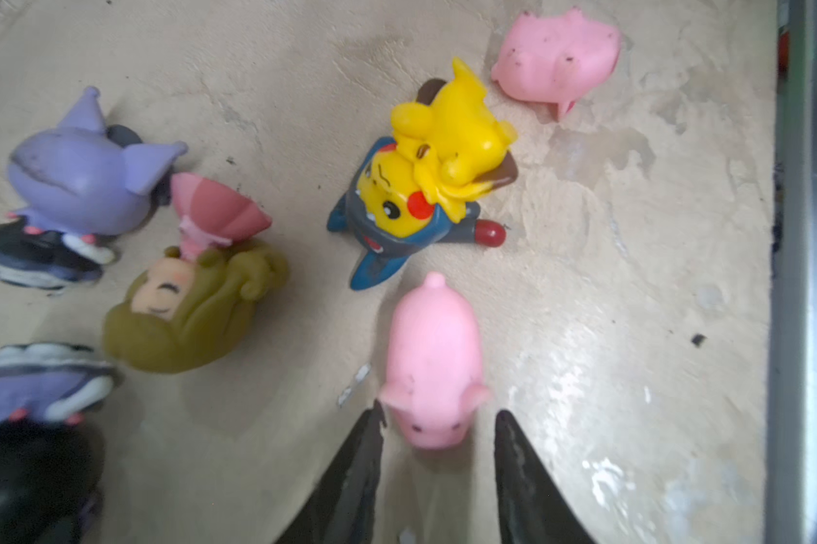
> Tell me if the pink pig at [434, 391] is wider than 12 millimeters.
Yes.
